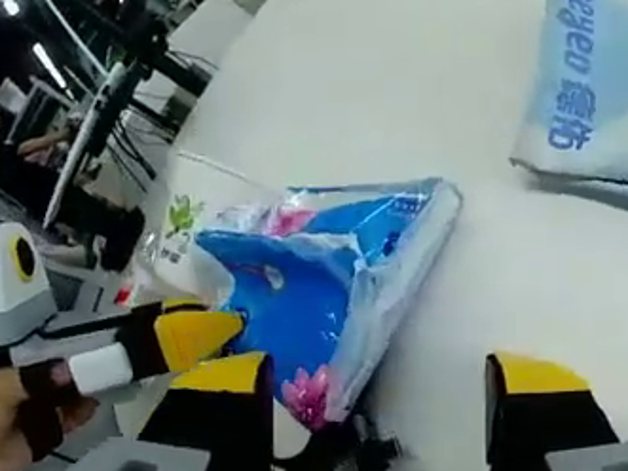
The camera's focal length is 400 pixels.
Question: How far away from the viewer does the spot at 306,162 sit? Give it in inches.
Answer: About 10.6 in

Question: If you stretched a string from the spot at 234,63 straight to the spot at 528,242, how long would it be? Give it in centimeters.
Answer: About 55.0 cm

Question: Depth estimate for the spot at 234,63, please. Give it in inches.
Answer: About 22.4 in

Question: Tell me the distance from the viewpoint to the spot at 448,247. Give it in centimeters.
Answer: About 15.6 cm

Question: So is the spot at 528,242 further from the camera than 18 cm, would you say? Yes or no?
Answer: No

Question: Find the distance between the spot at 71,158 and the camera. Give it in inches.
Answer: About 19.9 in

